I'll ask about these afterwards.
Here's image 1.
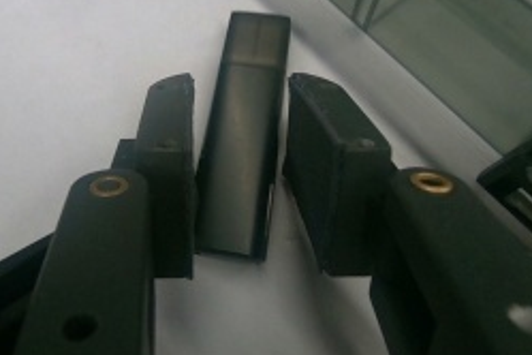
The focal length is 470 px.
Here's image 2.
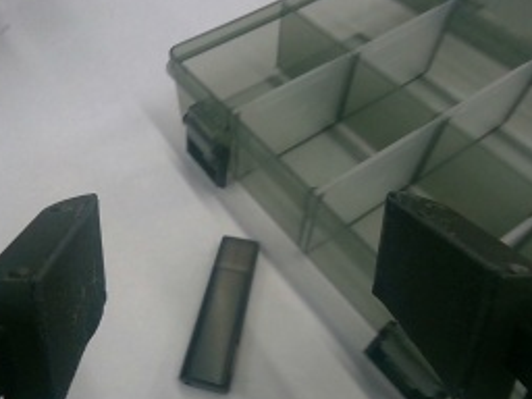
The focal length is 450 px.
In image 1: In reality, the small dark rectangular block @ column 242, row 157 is 0.6 in wide.
